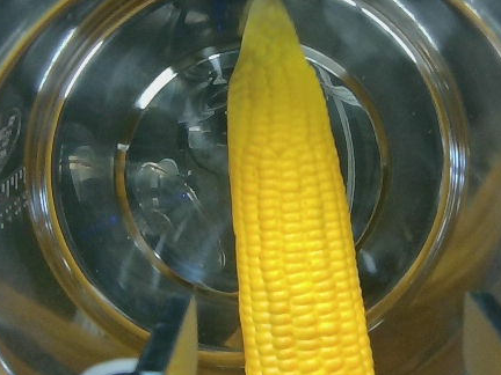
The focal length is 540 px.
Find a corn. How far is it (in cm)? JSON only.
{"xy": [288, 191], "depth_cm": 20.5}
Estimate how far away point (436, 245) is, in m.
0.26
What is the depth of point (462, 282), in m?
0.24
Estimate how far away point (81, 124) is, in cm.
24.7
